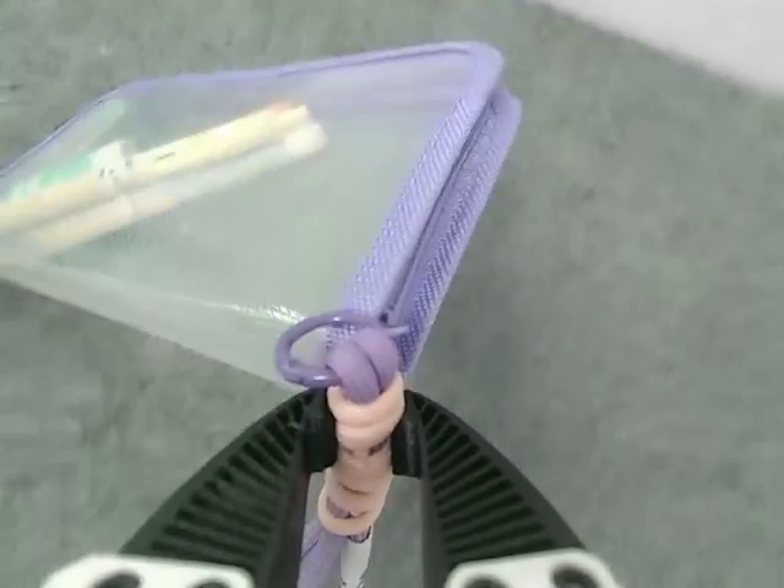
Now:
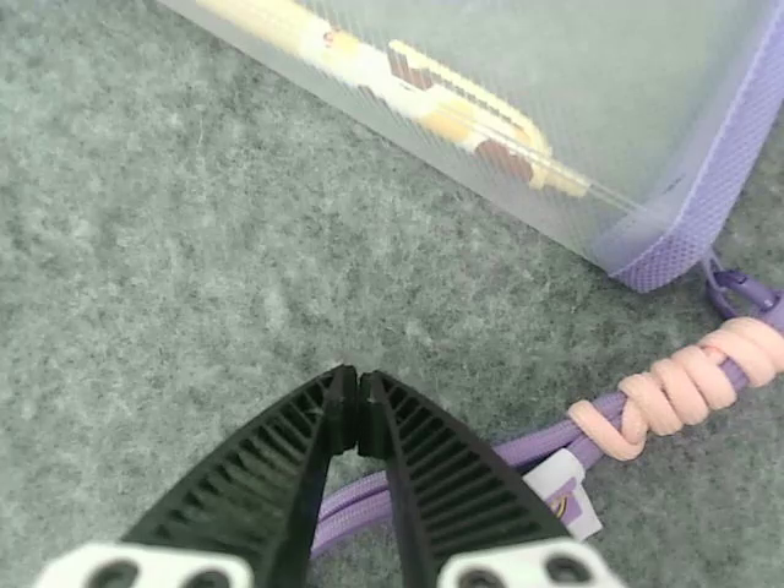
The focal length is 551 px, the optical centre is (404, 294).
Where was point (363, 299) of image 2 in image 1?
hidden
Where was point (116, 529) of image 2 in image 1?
out of view
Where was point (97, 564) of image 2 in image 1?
on the gripper
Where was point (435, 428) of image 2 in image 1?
on the gripper
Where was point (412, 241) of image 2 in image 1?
hidden
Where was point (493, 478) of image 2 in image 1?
on the gripper
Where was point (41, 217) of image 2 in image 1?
out of view
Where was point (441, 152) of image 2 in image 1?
hidden
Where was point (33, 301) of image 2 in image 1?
out of view
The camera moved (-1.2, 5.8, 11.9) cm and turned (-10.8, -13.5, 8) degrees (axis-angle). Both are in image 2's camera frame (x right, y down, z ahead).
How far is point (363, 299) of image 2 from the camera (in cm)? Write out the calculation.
Same point in image 1: hidden, so can't triangulate
Depth by eye ≈ 13.9 cm
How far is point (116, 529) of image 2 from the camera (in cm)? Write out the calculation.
Same point in image 1: out of view, so can't triangulate
Depth by eye ≈ 13.2 cm
